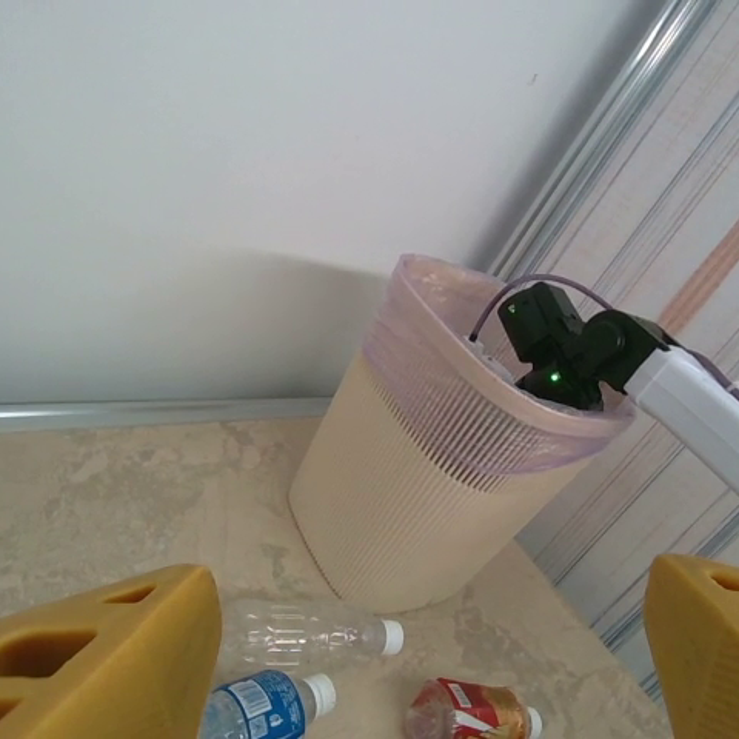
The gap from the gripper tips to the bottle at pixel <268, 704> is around 15.5 in.
